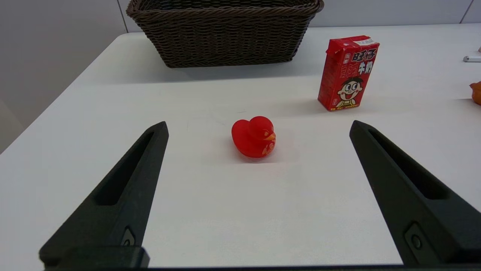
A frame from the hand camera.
The span of the red toy duck from edge to edge is 4.4 cm.
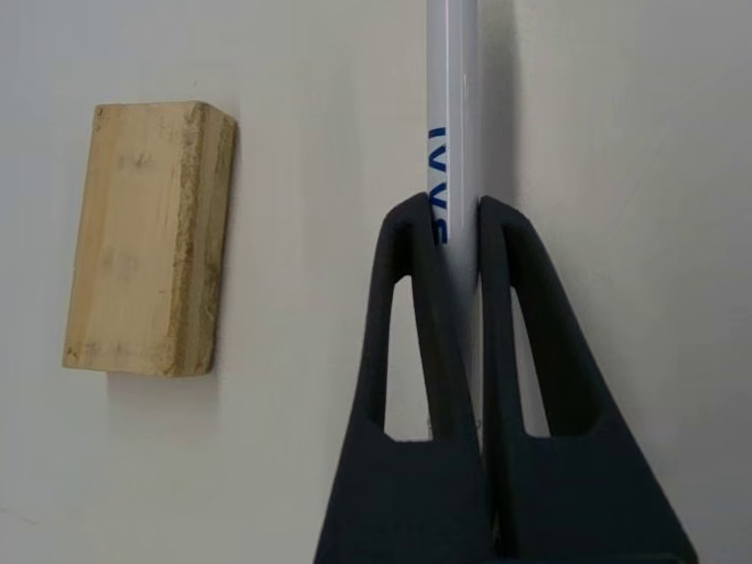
The span of the small wooden block from edge to edge is 3.1 cm.
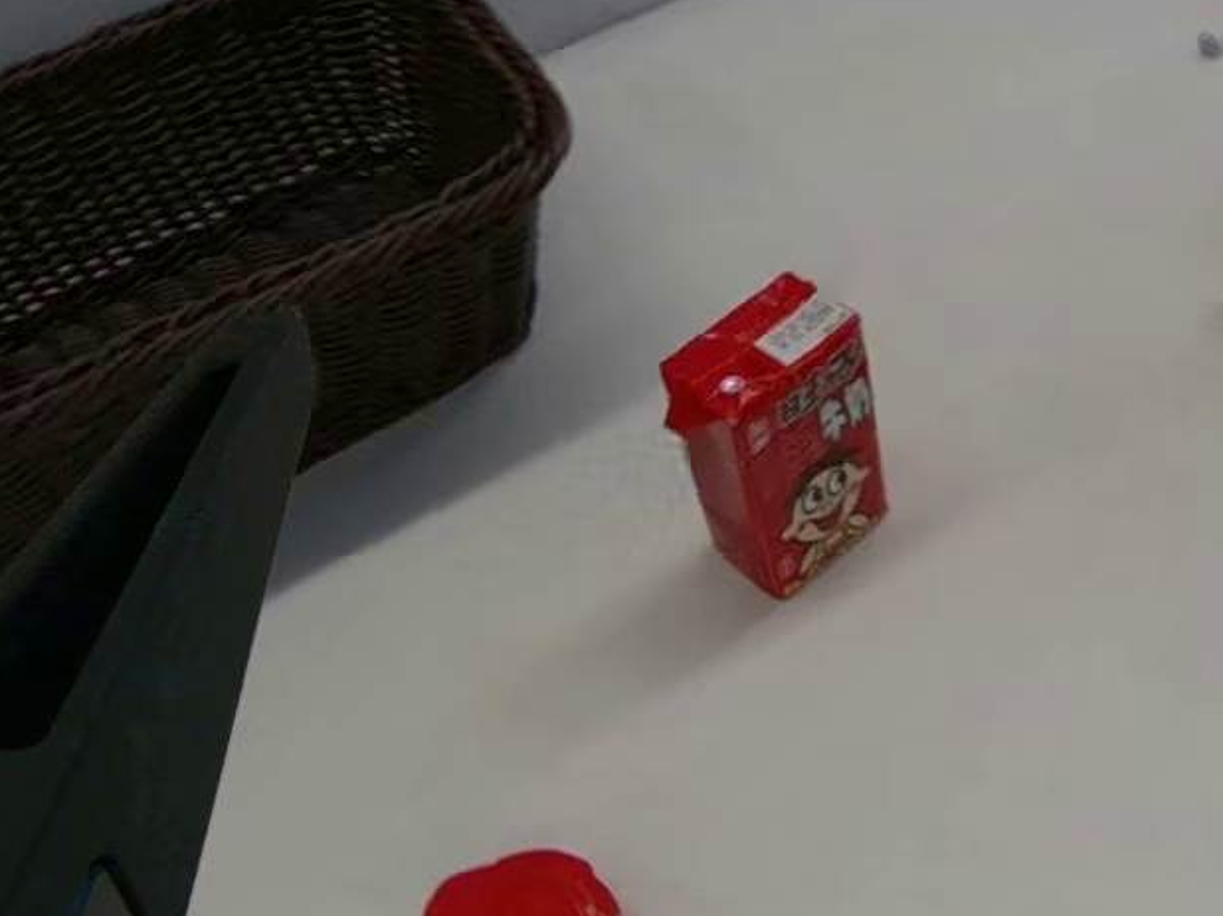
The span of the red carton from edge to edge is 5.5 cm.
